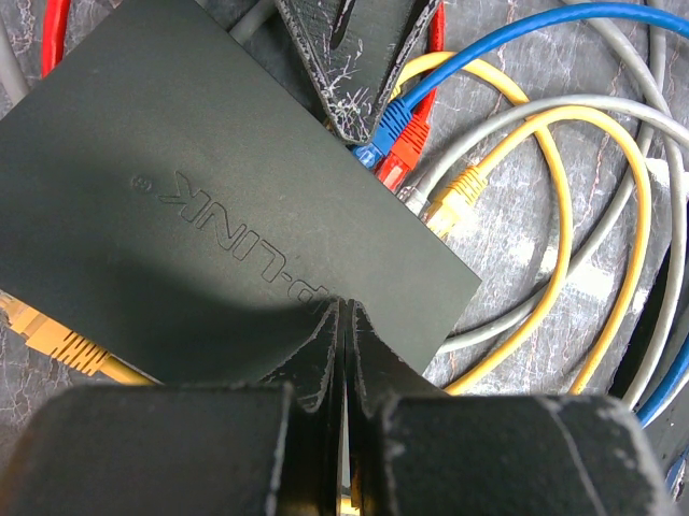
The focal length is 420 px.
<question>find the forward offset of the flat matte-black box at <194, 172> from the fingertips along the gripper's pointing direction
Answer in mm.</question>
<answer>Approx. 22 mm.</answer>
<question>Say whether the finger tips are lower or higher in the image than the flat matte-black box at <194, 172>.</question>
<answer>Lower.</answer>
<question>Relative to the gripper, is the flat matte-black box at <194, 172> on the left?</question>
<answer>yes</answer>
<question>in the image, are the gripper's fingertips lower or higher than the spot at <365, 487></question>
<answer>Higher.</answer>
